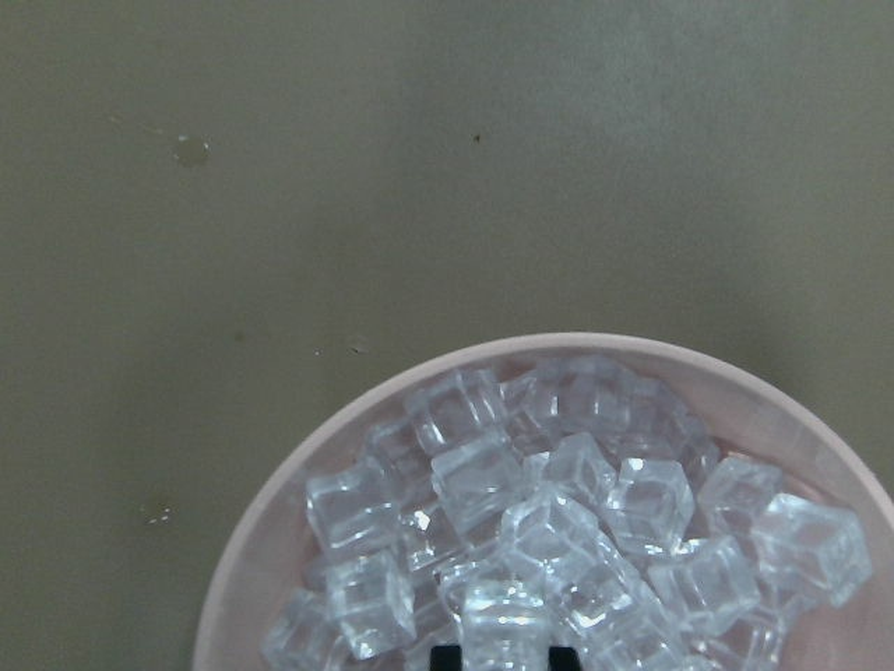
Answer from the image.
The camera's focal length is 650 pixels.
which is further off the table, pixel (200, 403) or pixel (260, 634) pixel (260, 634)
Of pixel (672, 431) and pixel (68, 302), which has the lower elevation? pixel (68, 302)
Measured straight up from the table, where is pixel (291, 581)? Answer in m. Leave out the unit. 0.054
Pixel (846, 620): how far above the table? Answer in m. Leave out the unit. 0.071
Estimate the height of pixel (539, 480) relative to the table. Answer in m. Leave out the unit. 0.060
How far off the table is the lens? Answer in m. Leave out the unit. 0.263
